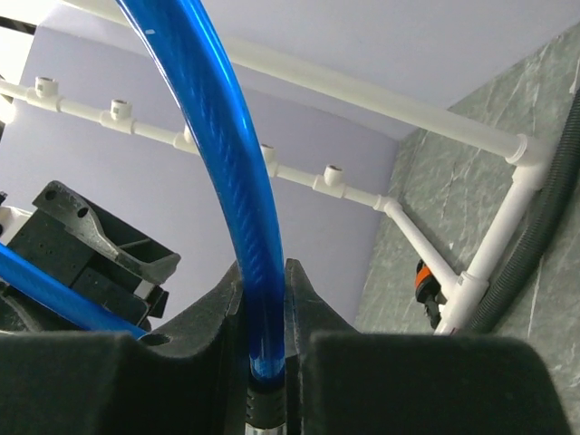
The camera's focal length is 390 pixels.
When pixel column 484, row 203 and pixel column 408, row 186 are compared by camera distance, the farther is pixel column 408, row 186.
Pixel column 192, row 297 sits eighty-six centimetres from the camera.
In the real scene, pixel column 298, row 135 and pixel column 192, row 297 are separated by forty-four centimetres, point to point.
Pixel column 314, row 323 has a depth from the camera of eight centimetres.
The distance of pixel column 484, row 203 from pixel column 423, row 146 is about twenty-nine centimetres.
Ranking pixel column 298, row 135 and pixel column 423, row 146 by depth, the farther comes out as pixel column 298, row 135.
